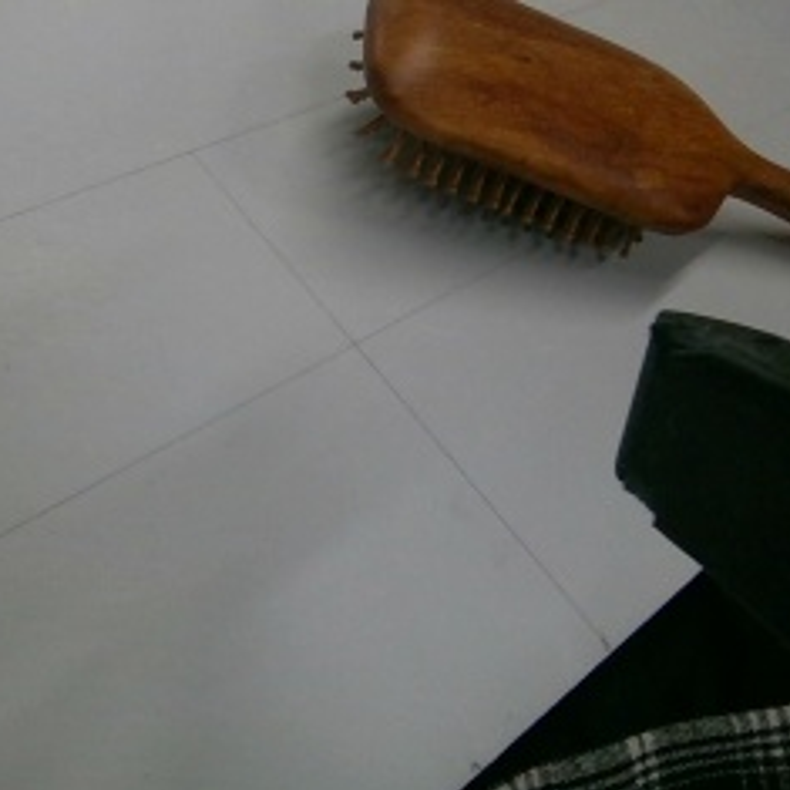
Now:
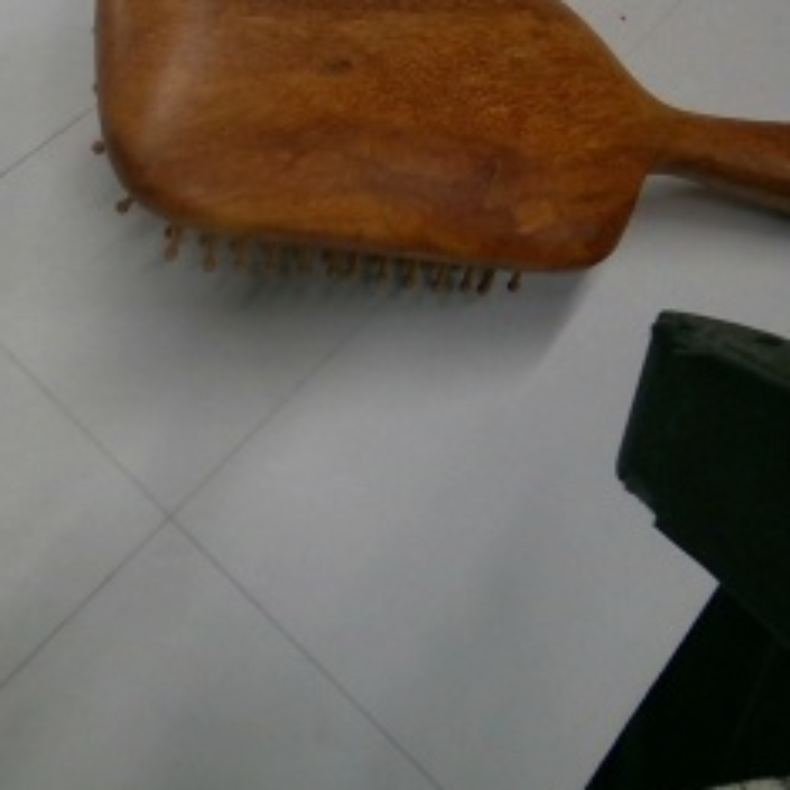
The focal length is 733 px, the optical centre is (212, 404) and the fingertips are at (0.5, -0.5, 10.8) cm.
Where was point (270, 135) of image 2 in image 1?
[475, 83]
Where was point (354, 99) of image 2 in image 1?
[531, 78]
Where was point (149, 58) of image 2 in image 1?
[405, 28]
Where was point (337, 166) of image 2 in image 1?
[516, 112]
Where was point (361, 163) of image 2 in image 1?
[532, 114]
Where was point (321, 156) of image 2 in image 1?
[506, 103]
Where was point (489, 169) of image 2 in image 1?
[617, 141]
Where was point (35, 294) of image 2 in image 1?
[277, 195]
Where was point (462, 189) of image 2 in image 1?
[598, 149]
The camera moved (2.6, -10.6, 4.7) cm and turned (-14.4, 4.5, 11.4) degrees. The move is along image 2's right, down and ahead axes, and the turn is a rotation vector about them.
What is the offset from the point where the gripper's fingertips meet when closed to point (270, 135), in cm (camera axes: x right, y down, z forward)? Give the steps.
Match in image 1: (475, 83)
Lens distortion: small
Without the rotation = (475, 83) rotated by (14.4, -4.5, -11.4) degrees = (353, -208)
Parallax in y = -208 - 135 = -343 px
Pixels from centre = -208 - 404 = -612 px
Depth = (focal length * move down - pixels from centre * move ahead) / parallax = (733 * (-10.6) - (-612) * 4.7) / (-343) = (-7769.8 - (-2876.4)) / (-343) = -4893.4 / (-343) = 14.3 cm
Right of the camera = (x - centre x) * depth / focal length = (270 - 212) * 14.3 / 733 = 1.1 cm
Down from the camera = (y - centre y) * depth / focal length = (135 - 404) * 14.3 / 733 = -5.2 cm
From the fingertips = (right, down, depth) - fingertips = (1.1, -5.2, 14.3) - (0.5, -0.5, 10.8) = (0.6, -4.7, 3.5) cm
Between the fingers? no
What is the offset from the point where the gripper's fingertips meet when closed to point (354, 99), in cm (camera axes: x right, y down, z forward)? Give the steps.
Match in image 1: (531, 78)
Lens distortion: small
Without the rotation = (531, 78) rotated by (14.4, -4.5, -11.4) degrees = (414, -224)
Parallax in y = -224 - 99 = -323 px
Pixels from centre = -224 - 404 = -628 px
Depth = (focal length * move down - pixels from centre * move ahead) / parallax = (733 * (-10.6) - (-628) * 4.7) / (-323) = (-7769.8 - (-2951.6)) / (-323) = -4818.2 / (-323) = 14.9 cm
Right of the camera = (x - centre x) * depth / focal length = (354 - 212) * 14.9 / 733 = 2.9 cm
Down from the camera = (y - centre y) * depth / focal length = (99 - 404) * 14.9 / 733 = -6.2 cm
From the fingertips = (right, down, depth) - fingertips = (2.9, -6.2, 14.9) - (0.5, -0.5, 10.8) = (2.4, -5.7, 4.1) cm
Between the fingers? no
